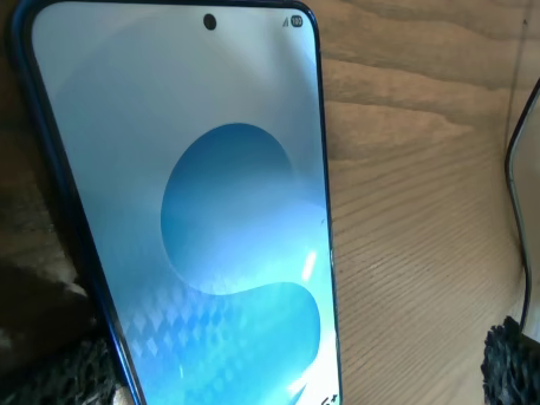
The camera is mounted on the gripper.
How much higher or lower than the tool line is the phone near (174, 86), as seen by the wrist camera in centimetres? -> up 5.9
Please say if the phone is on the left or right of the tool. -> left
Given the gripper's current pointing direction, how far ahead of the fingertips is the phone in centimetres? Leave out the unit. -> 2.3
